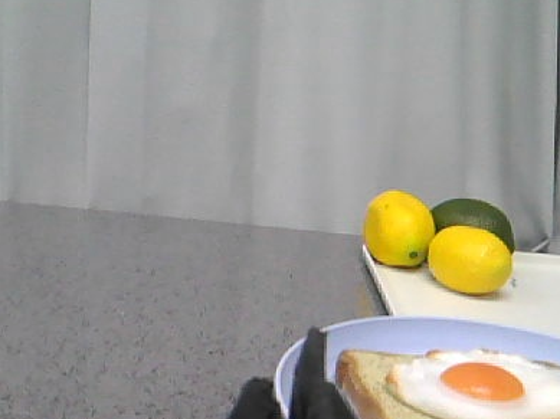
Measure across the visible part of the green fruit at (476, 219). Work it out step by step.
Actual size: about 7.6 cm
Edge pixels: (434, 208), (513, 230)
Size in pixels = sqrt((513 - 434)^2 + (230 - 208)^2) = 82 px
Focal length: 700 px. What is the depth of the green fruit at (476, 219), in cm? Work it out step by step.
Distance = focal length * actual size / size in pixels = 700 * 7.6 / 82 = 64.9 cm
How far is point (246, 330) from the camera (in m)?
0.490
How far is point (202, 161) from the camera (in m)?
0.780
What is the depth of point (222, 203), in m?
0.796
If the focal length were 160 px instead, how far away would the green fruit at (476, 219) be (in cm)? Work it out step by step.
Distance = focal length * actual size / size in pixels = 160 * 7.6 / 82 = 14.8 cm
